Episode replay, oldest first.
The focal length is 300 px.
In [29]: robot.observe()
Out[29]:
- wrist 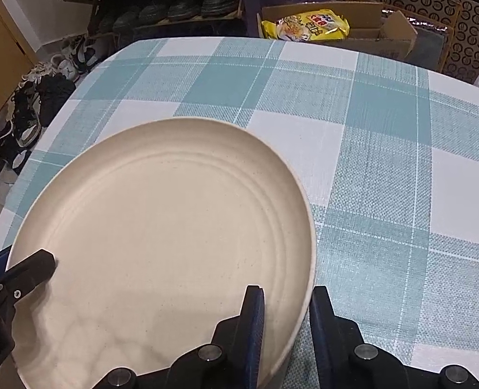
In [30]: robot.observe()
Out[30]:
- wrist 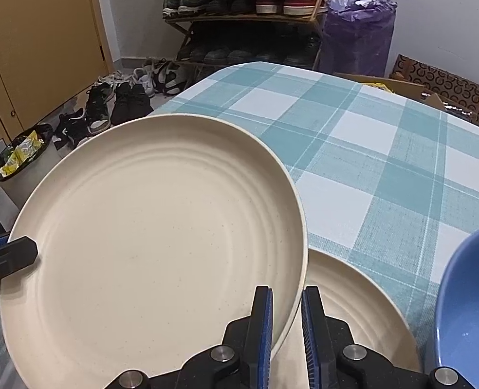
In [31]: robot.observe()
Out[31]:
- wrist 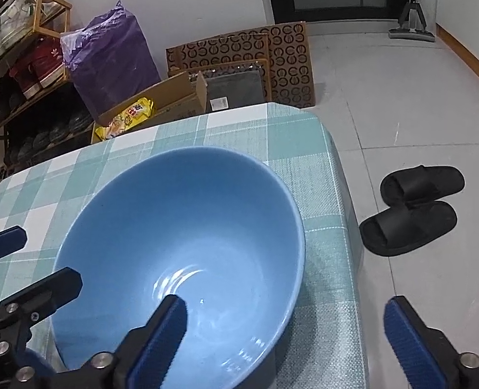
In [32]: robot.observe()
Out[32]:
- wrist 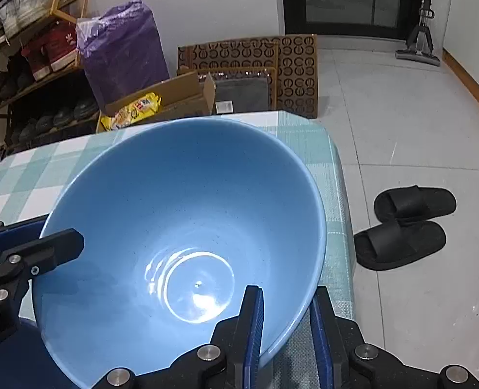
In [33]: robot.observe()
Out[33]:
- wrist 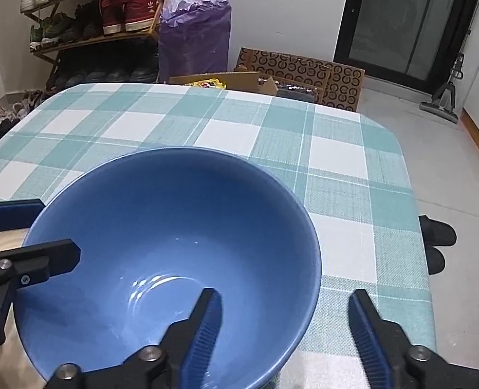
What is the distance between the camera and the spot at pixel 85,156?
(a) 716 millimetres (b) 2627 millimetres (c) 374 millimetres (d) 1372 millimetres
c
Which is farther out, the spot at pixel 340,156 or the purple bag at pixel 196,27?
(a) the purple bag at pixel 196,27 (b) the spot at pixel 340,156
a
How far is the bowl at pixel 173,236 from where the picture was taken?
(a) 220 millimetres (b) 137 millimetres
a
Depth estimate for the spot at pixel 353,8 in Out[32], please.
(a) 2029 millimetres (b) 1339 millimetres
b
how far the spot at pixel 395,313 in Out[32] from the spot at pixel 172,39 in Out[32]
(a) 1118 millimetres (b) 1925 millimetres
a
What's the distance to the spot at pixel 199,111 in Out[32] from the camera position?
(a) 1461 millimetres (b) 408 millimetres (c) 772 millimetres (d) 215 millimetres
c
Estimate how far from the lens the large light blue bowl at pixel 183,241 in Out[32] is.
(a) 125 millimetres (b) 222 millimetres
b
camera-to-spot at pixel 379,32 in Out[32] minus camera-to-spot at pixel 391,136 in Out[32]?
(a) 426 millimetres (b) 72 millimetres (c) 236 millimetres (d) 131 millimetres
a
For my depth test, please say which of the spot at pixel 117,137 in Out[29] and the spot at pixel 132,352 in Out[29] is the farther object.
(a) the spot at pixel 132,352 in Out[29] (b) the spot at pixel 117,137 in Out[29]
b
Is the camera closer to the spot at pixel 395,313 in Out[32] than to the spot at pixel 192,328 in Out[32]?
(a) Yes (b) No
b
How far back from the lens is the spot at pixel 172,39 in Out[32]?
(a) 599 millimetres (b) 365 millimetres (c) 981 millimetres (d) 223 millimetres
c
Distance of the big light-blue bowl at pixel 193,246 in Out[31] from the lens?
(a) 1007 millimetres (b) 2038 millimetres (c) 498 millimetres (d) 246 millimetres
d
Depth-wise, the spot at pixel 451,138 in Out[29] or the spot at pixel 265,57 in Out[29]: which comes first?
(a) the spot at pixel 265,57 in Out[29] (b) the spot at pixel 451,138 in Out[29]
b
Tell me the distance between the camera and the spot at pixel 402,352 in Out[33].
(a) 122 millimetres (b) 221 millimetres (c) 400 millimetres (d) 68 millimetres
d
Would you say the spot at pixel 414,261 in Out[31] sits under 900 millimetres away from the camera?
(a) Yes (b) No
a
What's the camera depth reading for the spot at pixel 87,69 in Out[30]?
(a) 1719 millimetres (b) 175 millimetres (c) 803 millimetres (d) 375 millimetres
a
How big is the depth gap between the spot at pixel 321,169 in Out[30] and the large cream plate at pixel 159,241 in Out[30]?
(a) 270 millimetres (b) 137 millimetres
b
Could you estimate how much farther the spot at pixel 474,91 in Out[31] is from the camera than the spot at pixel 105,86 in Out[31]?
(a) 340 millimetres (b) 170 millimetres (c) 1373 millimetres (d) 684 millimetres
b
